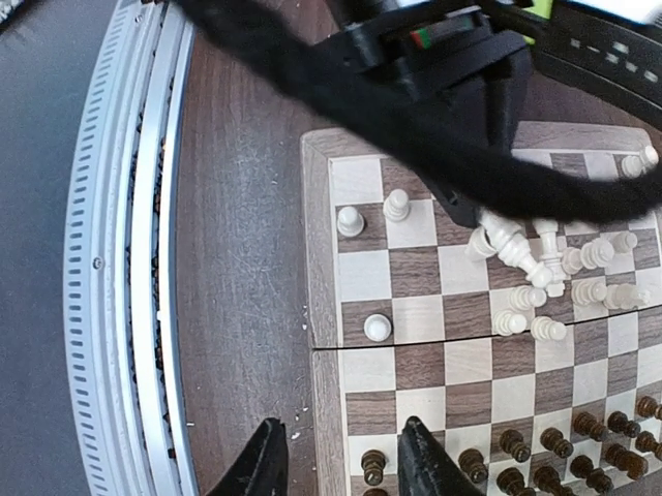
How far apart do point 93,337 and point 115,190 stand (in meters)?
0.131

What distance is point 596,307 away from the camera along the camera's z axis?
0.624 ft

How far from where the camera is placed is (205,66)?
0.916ft

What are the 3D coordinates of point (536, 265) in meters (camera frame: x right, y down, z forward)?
(0.091, 0.009, 0.142)

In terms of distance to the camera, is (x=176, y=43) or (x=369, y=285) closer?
(x=369, y=285)

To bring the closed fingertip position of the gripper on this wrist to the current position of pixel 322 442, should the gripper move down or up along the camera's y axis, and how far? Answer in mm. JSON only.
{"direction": "down", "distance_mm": 71}

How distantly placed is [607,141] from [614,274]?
0.336 ft

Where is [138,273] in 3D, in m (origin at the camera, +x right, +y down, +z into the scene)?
(-0.161, 0.023, 0.255)

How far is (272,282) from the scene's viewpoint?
24.3cm

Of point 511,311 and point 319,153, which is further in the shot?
point 319,153

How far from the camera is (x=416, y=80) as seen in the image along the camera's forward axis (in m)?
0.091

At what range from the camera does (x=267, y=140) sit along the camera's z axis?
0.260 m

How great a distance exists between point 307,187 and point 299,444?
181 mm

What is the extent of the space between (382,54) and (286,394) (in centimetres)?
21.9

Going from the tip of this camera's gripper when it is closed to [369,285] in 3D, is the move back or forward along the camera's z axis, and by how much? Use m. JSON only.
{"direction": "forward", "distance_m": 0.118}

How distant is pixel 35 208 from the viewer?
0.910 feet

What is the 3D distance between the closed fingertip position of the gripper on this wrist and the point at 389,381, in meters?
0.116

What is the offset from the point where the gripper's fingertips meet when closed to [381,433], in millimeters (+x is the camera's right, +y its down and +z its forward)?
(26, 63, 104)

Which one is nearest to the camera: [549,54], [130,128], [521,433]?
[549,54]

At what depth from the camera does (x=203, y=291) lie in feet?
0.812

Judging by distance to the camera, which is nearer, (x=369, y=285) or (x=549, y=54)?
(x=549, y=54)

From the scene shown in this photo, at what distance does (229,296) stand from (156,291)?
0.217ft

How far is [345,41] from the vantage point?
3.41 inches

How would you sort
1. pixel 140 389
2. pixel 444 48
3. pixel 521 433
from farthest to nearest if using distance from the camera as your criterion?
pixel 140 389 > pixel 521 433 > pixel 444 48

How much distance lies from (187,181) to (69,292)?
0.158 metres

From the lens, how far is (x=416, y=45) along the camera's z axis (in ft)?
0.289

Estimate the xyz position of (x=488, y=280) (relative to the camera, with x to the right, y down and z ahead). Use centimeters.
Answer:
(9.4, 2.2, 20.2)
